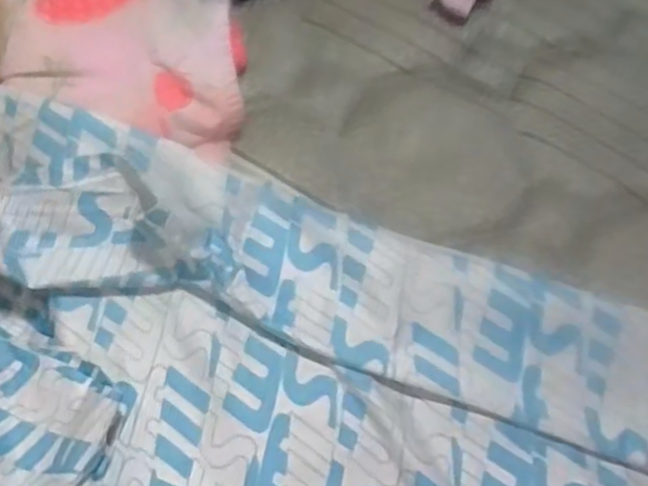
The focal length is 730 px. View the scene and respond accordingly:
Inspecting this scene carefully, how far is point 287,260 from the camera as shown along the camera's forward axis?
1.456 feet

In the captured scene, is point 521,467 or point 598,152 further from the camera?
point 598,152

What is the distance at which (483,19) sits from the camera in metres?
0.540

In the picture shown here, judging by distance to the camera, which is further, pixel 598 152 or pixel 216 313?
pixel 598 152

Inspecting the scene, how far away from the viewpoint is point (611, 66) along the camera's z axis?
54.5cm

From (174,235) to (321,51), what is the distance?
7.52 inches

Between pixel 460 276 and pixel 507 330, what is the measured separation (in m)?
0.040

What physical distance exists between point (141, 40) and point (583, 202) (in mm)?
306

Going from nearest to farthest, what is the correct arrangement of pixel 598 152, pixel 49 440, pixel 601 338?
pixel 49 440, pixel 601 338, pixel 598 152

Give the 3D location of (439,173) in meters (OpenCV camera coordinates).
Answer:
(0.074, -0.047, 0.488)

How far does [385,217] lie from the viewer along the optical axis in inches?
18.71

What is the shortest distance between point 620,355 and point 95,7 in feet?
1.280

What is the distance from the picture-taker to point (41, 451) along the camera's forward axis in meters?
0.396

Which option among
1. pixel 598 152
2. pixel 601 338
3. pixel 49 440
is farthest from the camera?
pixel 598 152

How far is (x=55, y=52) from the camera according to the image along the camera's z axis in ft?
1.472

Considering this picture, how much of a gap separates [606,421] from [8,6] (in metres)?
0.447

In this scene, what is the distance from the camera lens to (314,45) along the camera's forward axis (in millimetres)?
515

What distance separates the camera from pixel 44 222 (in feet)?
1.414

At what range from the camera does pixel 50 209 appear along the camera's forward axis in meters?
0.431

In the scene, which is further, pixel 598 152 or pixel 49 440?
pixel 598 152

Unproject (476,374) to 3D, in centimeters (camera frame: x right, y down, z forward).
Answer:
(8.4, 7.3, 43.5)

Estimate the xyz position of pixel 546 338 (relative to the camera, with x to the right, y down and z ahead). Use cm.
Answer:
(12.5, 5.3, 44.4)

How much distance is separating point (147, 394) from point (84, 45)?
22.2 cm
